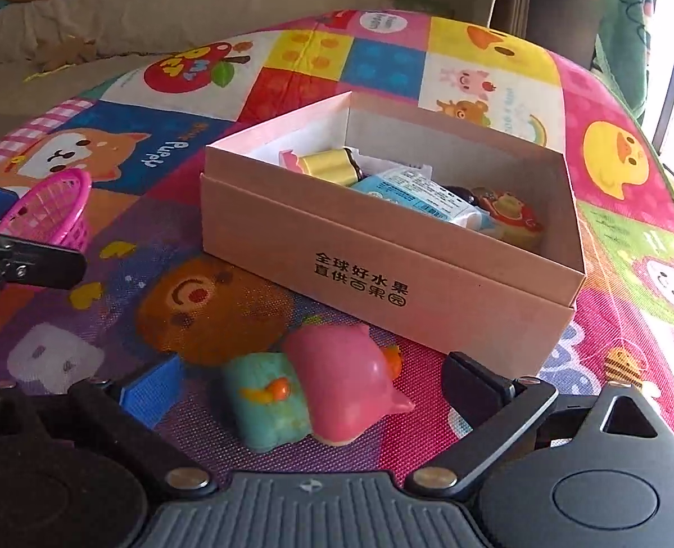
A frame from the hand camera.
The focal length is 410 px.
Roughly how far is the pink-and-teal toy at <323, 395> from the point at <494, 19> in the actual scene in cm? 90.1 cm
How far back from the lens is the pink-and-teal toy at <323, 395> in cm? 13.0 cm
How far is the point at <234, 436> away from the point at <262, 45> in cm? 50.8 cm
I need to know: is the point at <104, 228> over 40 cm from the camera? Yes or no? No
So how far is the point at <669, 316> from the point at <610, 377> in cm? 16.3 cm
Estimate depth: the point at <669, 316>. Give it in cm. 28.4 cm
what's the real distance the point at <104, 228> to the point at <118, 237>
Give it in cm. 1.7 cm
